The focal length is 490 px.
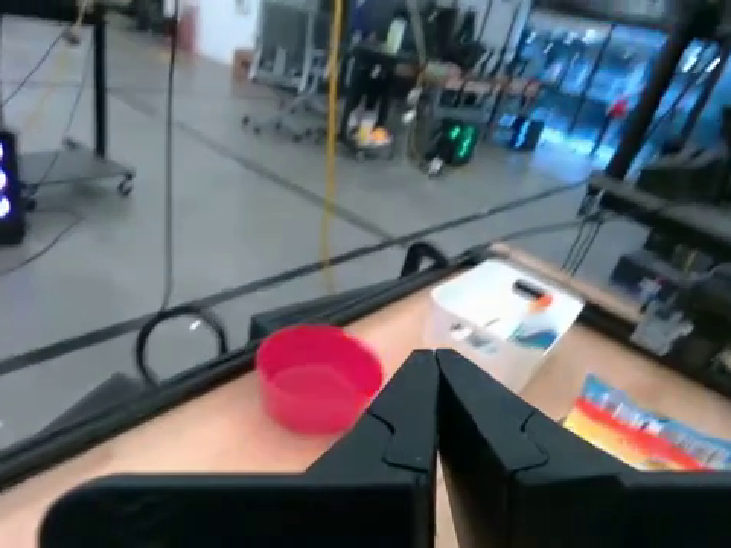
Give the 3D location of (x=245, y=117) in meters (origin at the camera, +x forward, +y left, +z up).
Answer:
(4.979, 1.188, 1.559)

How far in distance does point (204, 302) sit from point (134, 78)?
4.080 meters

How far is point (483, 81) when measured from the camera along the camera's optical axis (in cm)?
498.7

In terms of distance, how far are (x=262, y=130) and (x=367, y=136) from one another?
3.333ft

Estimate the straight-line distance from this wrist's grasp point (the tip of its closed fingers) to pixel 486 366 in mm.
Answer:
441

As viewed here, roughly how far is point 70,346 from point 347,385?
5.095ft

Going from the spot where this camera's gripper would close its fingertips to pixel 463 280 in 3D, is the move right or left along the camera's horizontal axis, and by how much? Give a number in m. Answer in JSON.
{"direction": "right", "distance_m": 0.115}

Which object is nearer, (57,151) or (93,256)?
(93,256)

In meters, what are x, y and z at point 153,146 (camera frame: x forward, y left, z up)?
(3.670, 1.554, 0.932)

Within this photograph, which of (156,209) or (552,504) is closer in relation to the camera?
(552,504)

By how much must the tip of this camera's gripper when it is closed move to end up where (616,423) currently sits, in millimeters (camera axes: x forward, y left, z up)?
(239, -167, -88)

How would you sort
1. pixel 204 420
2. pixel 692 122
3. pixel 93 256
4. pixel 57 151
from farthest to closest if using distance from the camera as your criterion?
1. pixel 57 151
2. pixel 93 256
3. pixel 692 122
4. pixel 204 420

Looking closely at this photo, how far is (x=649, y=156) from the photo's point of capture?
1.111 metres

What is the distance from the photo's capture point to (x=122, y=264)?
2.229m

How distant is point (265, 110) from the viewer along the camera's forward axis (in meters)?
5.217

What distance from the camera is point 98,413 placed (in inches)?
15.27

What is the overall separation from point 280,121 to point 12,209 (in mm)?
3188

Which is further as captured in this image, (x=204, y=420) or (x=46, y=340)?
(x=46, y=340)

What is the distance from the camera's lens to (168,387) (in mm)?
431

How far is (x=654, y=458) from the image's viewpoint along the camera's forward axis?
0.325 meters

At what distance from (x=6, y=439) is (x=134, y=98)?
394.9cm

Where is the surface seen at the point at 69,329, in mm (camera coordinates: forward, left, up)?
(1777, 1050, -197)

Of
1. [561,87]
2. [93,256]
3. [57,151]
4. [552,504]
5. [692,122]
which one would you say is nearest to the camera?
[552,504]

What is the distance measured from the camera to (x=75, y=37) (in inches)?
93.84

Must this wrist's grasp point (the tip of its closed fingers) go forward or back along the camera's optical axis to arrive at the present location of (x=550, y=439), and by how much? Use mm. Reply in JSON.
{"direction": "back", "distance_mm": 44}

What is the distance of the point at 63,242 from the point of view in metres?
2.271

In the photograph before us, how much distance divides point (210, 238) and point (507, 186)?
3370 mm
